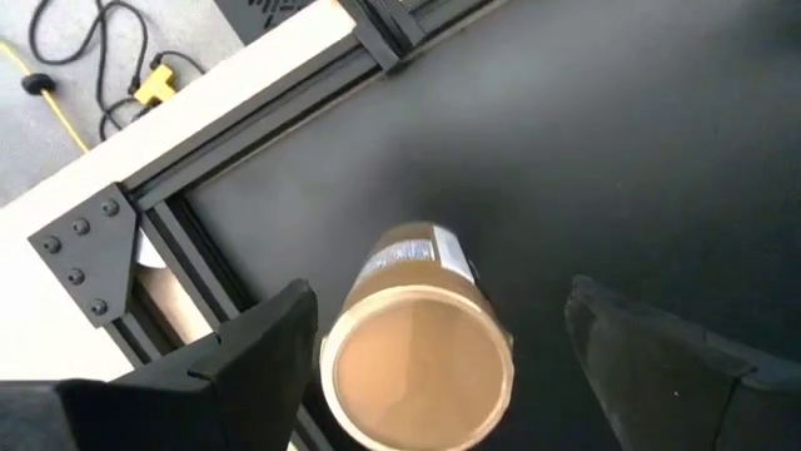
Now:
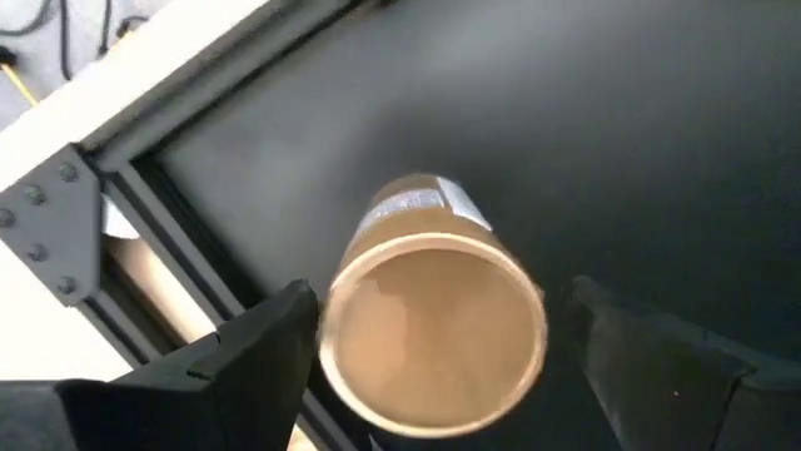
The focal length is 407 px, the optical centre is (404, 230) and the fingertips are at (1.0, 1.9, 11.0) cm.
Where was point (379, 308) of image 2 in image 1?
[374, 346]
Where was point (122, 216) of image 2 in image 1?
[152, 247]
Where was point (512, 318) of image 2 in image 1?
[484, 361]
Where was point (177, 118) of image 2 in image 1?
[208, 164]
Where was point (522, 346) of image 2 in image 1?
[492, 386]
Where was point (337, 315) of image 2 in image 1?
[337, 351]
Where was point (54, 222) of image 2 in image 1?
[94, 250]
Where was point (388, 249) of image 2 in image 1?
[384, 297]
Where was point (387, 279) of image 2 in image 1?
[381, 321]
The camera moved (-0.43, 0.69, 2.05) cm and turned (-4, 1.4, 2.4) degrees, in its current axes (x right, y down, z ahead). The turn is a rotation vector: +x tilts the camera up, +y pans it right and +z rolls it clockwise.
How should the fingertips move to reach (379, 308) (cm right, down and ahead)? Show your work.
In image 1: (374, 346)
Lens distortion: small
Without the rotation = (374, 346) rotated by (4, -1.4, -2.4) degrees = (369, 317)
Shift in x = 369 - 379 = -10 px
Pixels from centre = 369 - 404 = -35 px
Depth = (focal length * move right - pixels from centre * move ahead) / shift = (407 * (-0.43) - (-35) * 2.05) / (-10) = (-175.01 - (-71.75)) / (-10) = -103.26 / (-10) = 10.3 cm
Right of the camera = (x - centre x) * depth / focal length = (379 - 404) * 10.3 / 407 = -0.6 cm
Down from the camera = (y - centre y) * depth / focal length = (308 - 230) * 10.3 / 407 = 2.0 cm
Offset = (right, down, depth) - fingertips = (-0.6, 2.0, 10.3) - (1.0, 1.9, 11.0) = (-1.6, 0.1, -0.7) cm
If I closed now, would that point be between the fingertips? yes
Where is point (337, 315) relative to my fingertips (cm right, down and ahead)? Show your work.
In image 1: (337, 351)
Lens distortion: small
Without the rotation = (337, 351) rotated by (4, -1.4, -2.4) degrees = (333, 324)
Shift in y = 324 - 315 = 9 px, too small to triangulate
Depth ≈ 10.3 cm
Right of the camera = (x - centre x) * depth / focal length = (337 - 404) * 10.3 / 407 = -1.7 cm
Down from the camera = (y - centre y) * depth / focal length = (315 - 230) * 10.3 / 407 = 2.2 cm
Offset = (right, down, depth) - fingertips = (-1.7, 2.2, 10.3) - (1.0, 1.9, 11.0) = (-2.7, 0.3, -0.7) cm
If I closed now, would that point be between the fingertips? maybe
